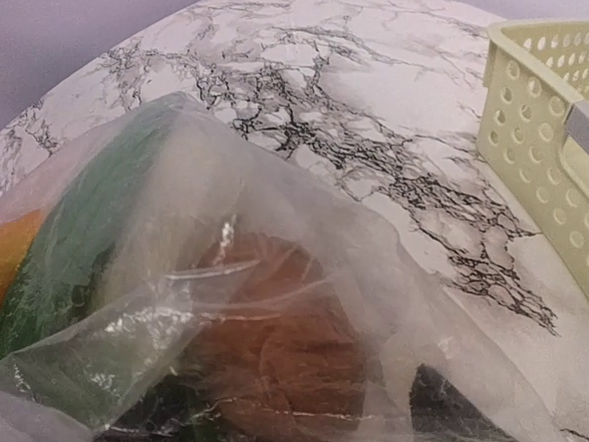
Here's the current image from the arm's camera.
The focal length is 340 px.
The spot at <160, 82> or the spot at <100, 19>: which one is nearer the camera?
the spot at <160, 82>
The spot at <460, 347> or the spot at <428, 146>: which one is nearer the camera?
the spot at <460, 347>
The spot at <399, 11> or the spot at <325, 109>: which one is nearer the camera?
the spot at <325, 109>
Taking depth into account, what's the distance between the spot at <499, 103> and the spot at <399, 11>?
around 24.4 centimeters
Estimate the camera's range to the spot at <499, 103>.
around 15.1 centimeters
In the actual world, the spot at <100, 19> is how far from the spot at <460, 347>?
around 59.4 centimeters
